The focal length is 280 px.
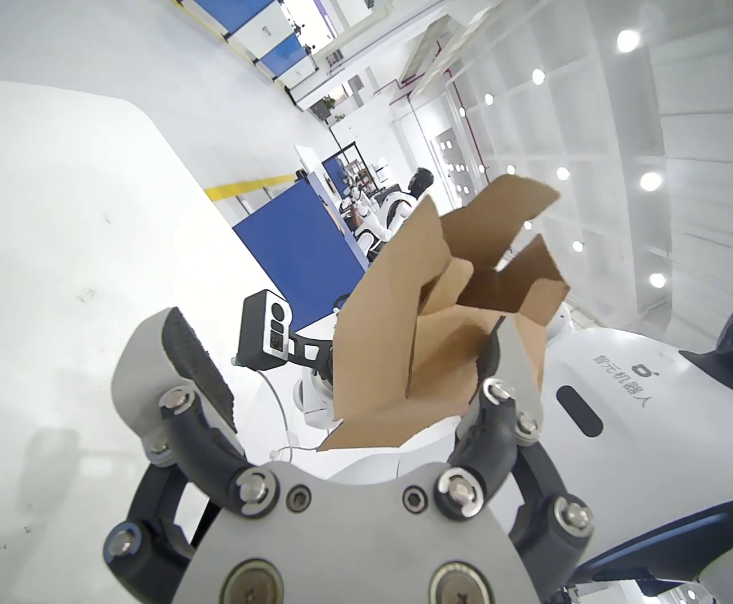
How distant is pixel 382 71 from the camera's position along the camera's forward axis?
20.151 ft

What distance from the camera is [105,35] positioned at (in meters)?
1.579

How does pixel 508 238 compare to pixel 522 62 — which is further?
pixel 522 62

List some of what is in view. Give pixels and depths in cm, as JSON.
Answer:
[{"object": "carton", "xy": [446, 308], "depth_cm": 11.3}]

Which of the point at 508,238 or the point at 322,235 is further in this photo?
the point at 322,235

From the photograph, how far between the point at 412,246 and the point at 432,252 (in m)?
0.012

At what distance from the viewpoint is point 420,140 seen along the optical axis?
6.583m

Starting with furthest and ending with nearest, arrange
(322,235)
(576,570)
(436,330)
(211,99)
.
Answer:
(211,99)
(322,235)
(576,570)
(436,330)

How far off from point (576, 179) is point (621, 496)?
242.80 inches

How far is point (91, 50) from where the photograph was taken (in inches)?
56.43

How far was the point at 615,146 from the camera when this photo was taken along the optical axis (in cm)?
360.7

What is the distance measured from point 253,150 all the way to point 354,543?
3758 mm

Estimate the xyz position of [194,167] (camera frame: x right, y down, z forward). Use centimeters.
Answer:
(-118.0, -102.6, 192.5)

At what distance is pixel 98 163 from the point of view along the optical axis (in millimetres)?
408

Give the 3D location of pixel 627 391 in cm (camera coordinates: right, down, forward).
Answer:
(28.7, 8.7, 27.1)

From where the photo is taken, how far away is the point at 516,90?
4.796 m

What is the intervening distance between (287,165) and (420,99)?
4.575m

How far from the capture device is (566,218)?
524.8cm
